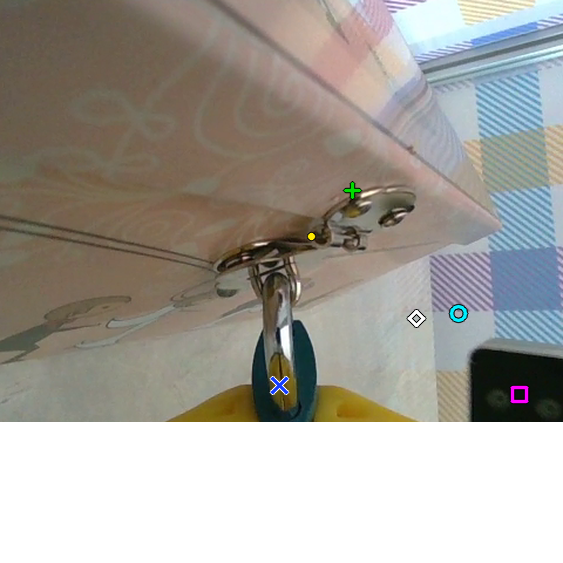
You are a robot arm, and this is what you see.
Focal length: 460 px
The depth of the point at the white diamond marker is 570 millimetres.
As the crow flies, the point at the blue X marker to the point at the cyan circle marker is 679 millimetres.
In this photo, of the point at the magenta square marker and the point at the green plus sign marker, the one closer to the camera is the point at the green plus sign marker.
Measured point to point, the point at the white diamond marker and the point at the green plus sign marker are 539 millimetres apart.
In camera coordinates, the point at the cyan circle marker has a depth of 684 millimetres.
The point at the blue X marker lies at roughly 73 millimetres from the camera.
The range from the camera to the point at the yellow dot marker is 86 millimetres.
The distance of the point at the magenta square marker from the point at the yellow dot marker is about 142 millimetres.
